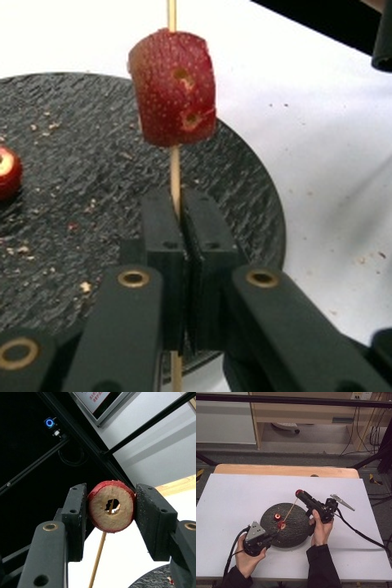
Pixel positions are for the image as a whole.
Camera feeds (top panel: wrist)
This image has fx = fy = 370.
> Check which of the spot at pixel (177, 261) and the spot at pixel (30, 310) is farther from the camera. Reply in plain English.
The more distant is the spot at pixel (30, 310).
> how far past the red cored fruit at (171, 88) is the spot at pixel (319, 65), depth-wise
Measure in millimetres. Reply in plain English.
Roughly 330 millimeters farther from the camera.
> Of the spot at pixel (98, 180) and the spot at pixel (261, 88), which one is farther from the camera? Reply in plain English.
The spot at pixel (261, 88) is further.
> Quick one: depth of the spot at pixel (34, 110) (millimetres)? Reply in plain English.
226 millimeters from the camera.
> What's the depth to the spot at pixel (62, 14) (millimetres)? Reply in plain English.
About 366 millimeters from the camera.
> Measure the spot at pixel (261, 88) to the spot at pixel (319, 65), straight line. Measure in millimetres. Reply in plain English.
approx 98 millimeters
